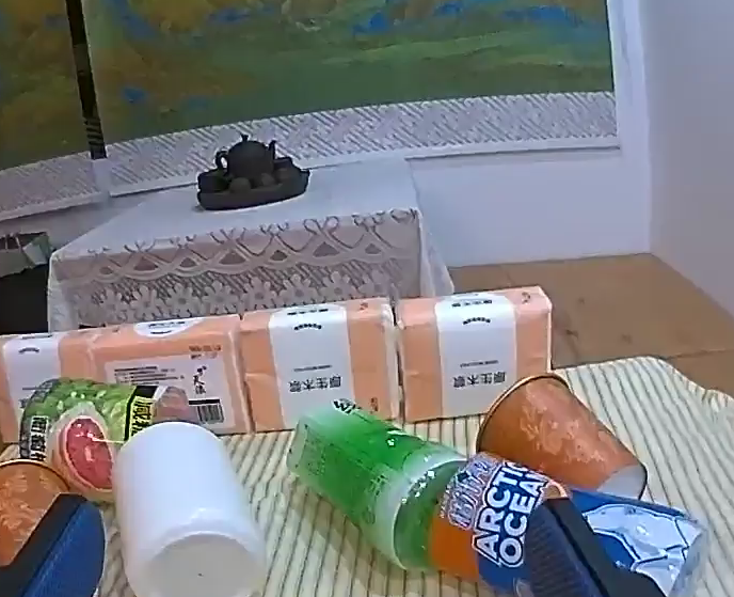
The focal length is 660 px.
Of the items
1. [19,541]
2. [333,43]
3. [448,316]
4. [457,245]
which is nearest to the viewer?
[19,541]

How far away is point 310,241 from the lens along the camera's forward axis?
114.7cm

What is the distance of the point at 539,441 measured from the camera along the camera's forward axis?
13.77 inches

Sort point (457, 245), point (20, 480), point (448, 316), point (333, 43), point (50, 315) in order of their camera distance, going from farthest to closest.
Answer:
point (457, 245)
point (333, 43)
point (50, 315)
point (448, 316)
point (20, 480)

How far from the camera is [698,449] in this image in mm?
408

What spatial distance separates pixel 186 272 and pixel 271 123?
75.0cm

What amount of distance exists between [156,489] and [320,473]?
100 mm

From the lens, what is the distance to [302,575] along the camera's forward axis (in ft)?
1.114

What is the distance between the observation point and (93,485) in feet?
1.225

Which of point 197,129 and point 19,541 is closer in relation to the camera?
point 19,541

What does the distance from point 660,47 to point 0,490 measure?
1775mm

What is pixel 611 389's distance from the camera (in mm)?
496

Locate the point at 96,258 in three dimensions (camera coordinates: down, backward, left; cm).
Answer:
(-7.8, -117.1, 50.9)

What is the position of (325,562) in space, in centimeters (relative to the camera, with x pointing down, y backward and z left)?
(14.8, -34.8, 2.1)

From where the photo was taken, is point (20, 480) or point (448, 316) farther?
point (448, 316)

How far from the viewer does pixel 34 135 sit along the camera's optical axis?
1762mm

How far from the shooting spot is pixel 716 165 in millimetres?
1392

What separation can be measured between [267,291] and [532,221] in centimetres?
96.5

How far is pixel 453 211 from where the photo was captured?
6.081 feet

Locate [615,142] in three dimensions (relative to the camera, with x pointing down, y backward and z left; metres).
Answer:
(-0.450, -1.771, -0.719)

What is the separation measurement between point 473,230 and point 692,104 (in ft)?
2.368

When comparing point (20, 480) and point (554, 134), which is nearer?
point (20, 480)

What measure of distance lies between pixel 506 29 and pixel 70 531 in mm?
1815
